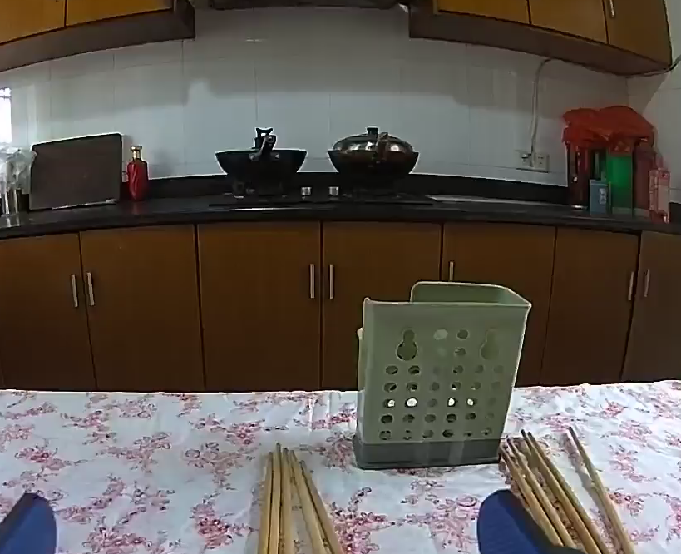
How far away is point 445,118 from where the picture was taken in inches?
81.74

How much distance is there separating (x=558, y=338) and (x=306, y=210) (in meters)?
0.976

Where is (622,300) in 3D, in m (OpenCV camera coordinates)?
(1.050, 0.048, 1.695)

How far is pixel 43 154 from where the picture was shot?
1.852m

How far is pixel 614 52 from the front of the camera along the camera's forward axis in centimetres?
179.6

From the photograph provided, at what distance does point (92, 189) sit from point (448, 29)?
1.563 metres

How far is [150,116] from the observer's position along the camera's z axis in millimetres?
1939

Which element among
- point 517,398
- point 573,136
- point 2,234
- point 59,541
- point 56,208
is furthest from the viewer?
point 573,136

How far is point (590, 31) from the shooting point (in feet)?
5.586

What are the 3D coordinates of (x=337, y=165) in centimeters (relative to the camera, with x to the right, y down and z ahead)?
(-0.5, -39.3, 177.0)

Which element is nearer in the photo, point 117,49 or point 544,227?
point 544,227

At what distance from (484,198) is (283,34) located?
106.9 centimetres

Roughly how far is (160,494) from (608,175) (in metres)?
2.183

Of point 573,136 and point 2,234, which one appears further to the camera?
point 573,136

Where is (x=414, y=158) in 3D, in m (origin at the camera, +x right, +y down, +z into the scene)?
(0.265, -0.419, 1.761)

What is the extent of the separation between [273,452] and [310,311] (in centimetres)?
116.6

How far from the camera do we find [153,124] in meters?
1.947

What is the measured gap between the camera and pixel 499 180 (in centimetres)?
213.8

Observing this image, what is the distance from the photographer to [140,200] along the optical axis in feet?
6.177

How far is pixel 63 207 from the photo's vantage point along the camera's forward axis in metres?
1.865

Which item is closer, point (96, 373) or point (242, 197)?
point (96, 373)

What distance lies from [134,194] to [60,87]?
24.87 inches

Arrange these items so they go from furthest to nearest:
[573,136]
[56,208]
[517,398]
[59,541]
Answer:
[573,136]
[56,208]
[517,398]
[59,541]
